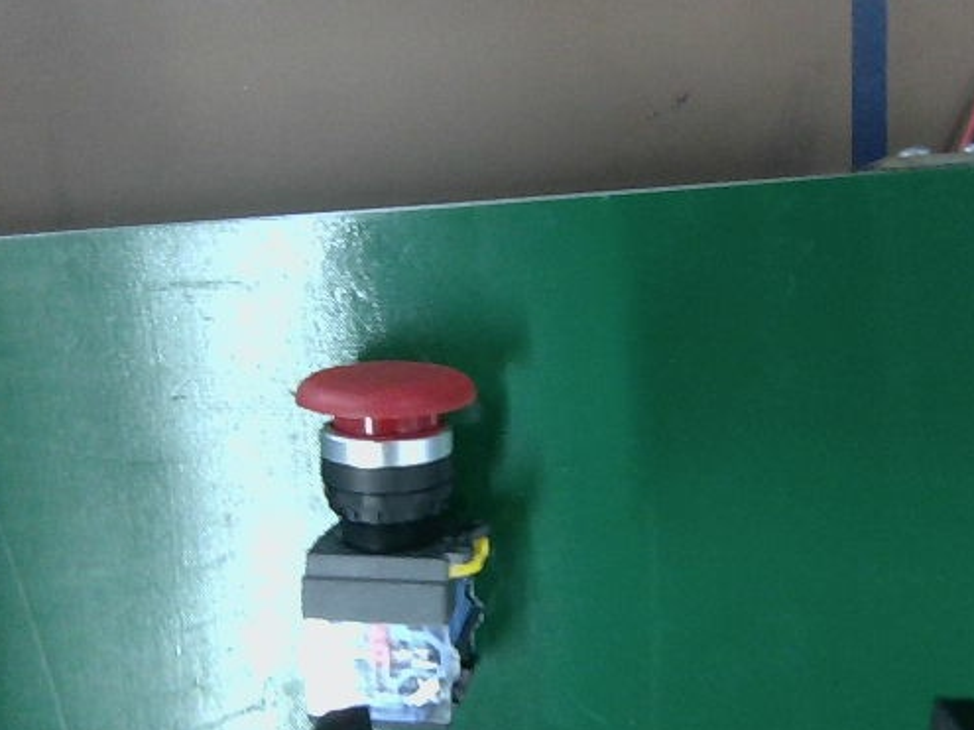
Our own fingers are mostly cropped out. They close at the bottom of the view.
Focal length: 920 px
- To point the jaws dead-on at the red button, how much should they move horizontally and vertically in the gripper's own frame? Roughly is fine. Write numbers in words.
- left by six centimetres, then up by five centimetres
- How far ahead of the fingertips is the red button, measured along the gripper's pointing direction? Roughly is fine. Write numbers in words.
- four centimetres
